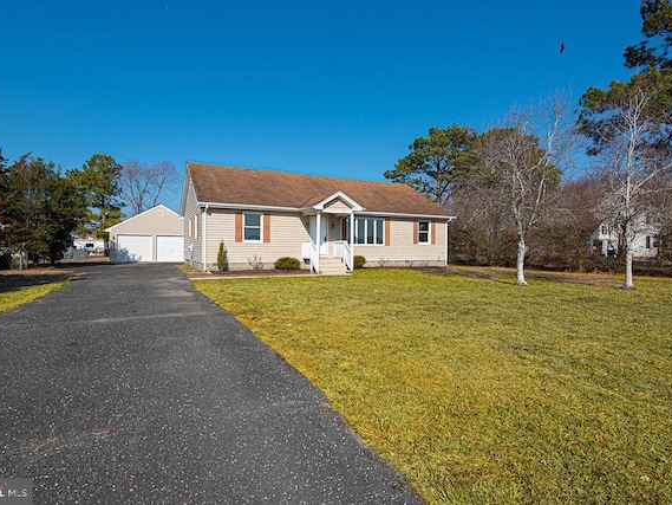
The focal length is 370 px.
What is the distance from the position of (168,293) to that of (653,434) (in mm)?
9890

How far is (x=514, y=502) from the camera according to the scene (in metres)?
2.14

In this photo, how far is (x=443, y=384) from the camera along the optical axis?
3790mm

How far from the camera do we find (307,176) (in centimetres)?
2138

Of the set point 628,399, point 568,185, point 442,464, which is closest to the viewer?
point 442,464

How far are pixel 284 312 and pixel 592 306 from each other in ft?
23.3

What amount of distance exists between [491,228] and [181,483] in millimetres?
22994

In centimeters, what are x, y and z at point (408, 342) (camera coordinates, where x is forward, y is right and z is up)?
(537, 103, -129)

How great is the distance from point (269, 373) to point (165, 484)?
188 cm

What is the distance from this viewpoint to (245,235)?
16.5 m

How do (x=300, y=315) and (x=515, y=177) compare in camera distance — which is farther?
(x=515, y=177)

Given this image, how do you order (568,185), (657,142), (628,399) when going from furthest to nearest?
(568,185) > (657,142) > (628,399)

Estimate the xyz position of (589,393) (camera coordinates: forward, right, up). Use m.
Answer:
(3.67, 2.47, -1.37)

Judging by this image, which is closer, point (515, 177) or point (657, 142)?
point (515, 177)

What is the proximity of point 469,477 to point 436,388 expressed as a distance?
1.35m

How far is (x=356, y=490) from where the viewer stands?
223 cm

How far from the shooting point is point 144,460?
2.46m

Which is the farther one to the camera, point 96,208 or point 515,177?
point 96,208

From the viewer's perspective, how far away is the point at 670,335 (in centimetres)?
604

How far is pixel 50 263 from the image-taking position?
22156mm

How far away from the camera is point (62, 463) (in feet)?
7.90

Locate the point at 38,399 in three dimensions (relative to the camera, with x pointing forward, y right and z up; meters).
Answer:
(3.33, -2.72, -1.34)

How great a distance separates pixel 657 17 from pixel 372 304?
801 inches
